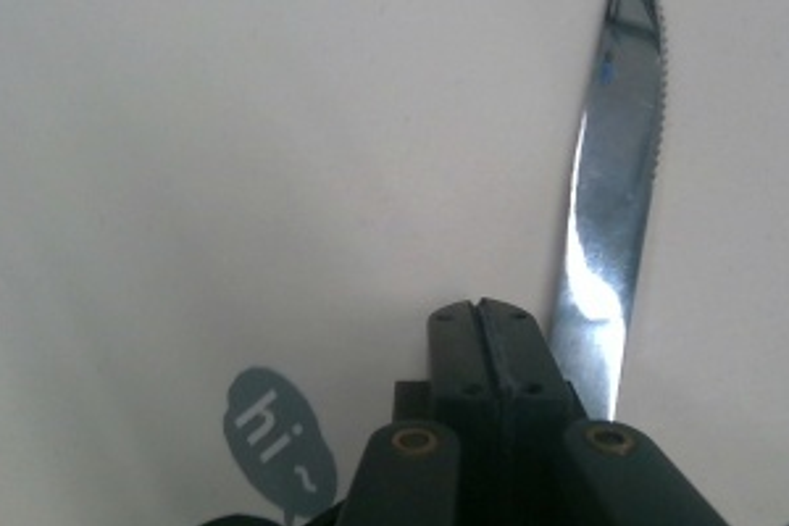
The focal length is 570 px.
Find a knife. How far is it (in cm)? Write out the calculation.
Pixel: (621, 111)
Edges: (570, 201), (645, 212)
Size in the image = sqrt((645 - 570)**2 + (212 - 201)**2) = 76 px
Physical size ~ 1.5 cm
Depth = focal length * physical size / size in the image = 570 * 1.5 / 76 = 11.2 cm
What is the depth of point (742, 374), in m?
0.107
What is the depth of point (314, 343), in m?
0.116
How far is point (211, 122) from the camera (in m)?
0.126
